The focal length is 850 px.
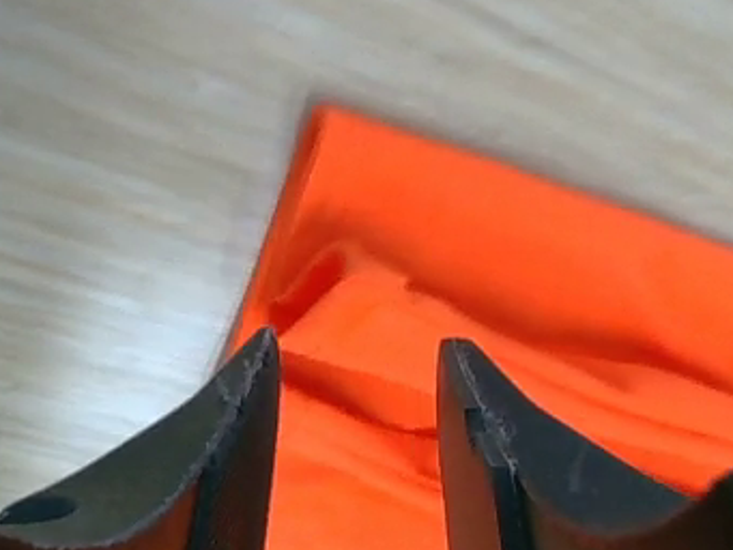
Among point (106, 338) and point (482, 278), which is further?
point (482, 278)

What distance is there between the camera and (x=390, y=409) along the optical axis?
0.916 feet

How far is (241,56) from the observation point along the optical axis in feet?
0.808

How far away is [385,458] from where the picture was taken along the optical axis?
28.2 centimetres

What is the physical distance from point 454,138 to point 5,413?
0.161 meters

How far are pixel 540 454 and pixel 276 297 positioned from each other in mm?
177

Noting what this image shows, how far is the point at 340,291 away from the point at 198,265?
0.044 metres

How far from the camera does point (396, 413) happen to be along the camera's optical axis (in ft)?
0.920

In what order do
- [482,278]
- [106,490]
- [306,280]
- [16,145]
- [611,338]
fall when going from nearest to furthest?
[106,490] → [16,145] → [306,280] → [482,278] → [611,338]

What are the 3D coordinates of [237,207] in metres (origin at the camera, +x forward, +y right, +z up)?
(0.256, -0.039, 0.021)

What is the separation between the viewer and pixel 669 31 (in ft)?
0.953

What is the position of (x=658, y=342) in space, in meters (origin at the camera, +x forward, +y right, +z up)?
(0.313, 0.109, -0.025)

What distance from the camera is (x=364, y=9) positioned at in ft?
0.836

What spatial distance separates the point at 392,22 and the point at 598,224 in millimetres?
102

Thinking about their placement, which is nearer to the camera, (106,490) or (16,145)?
(106,490)

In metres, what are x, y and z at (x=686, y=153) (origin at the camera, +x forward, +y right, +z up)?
(0.304, 0.117, 0.044)

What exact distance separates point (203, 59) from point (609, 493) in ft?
0.644

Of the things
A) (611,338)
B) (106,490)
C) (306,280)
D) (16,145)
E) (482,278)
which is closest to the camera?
(106,490)

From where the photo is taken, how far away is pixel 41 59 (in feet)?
0.753

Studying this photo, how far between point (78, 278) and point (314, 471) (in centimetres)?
9.7

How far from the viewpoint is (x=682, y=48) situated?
11.56 inches

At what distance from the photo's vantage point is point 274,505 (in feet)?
0.906

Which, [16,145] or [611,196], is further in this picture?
[611,196]
